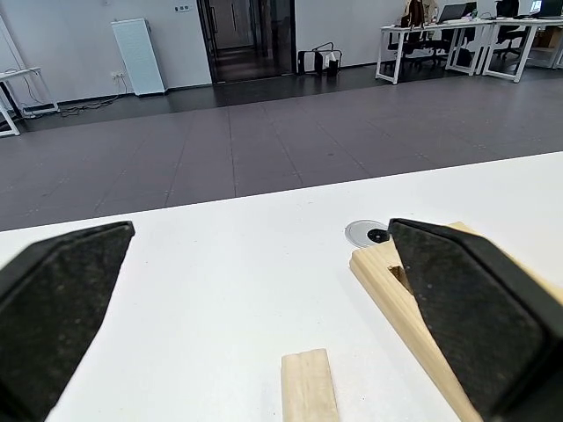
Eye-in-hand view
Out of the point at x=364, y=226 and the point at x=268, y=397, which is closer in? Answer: point at x=268, y=397
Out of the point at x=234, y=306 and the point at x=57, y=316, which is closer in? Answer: point at x=57, y=316
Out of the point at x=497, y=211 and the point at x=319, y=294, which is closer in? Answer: point at x=319, y=294
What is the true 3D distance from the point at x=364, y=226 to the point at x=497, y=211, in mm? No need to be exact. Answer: 192
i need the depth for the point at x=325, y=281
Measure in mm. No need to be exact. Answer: 305
